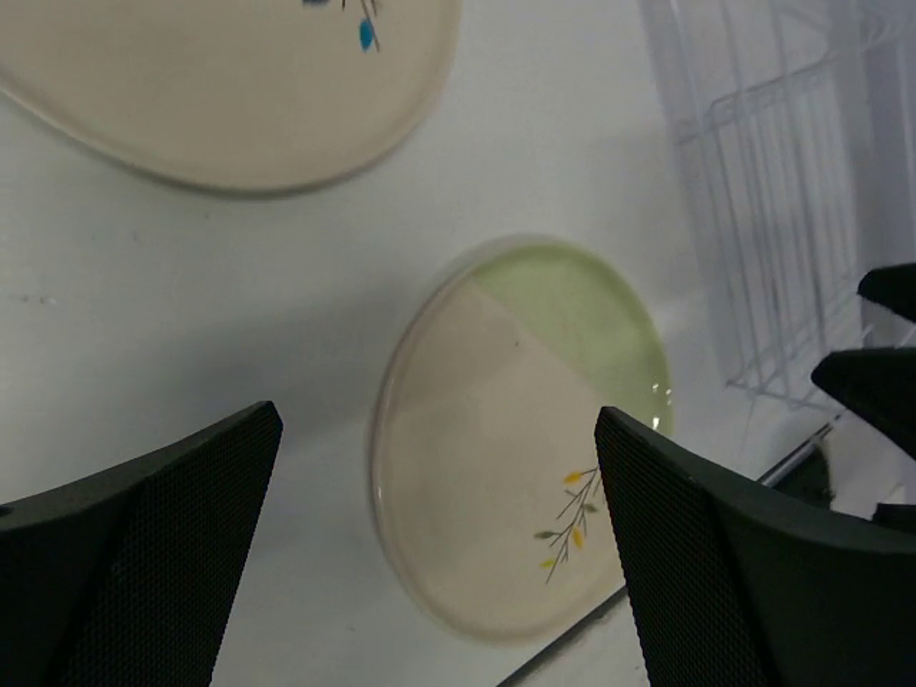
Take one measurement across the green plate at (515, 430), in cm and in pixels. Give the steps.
Real size ≈ 20.9 cm
Edge pixels: (456, 630), (577, 248)
Apparent size = √((577 − 456)² + (630 − 248)²) = 401 px
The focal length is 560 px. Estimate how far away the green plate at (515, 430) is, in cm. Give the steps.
Distance from the camera = focal length × real size ÷ apparent size = 560 × 20.9 ÷ 401 = 29.2 cm
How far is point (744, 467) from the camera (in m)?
0.43
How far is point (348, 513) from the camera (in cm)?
23.8
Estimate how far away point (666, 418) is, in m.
0.37
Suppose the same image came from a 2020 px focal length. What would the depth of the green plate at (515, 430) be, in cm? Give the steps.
Distance from the camera = focal length × real size ÷ apparent size = 2020 × 20.9 ÷ 401 = 105.3 cm
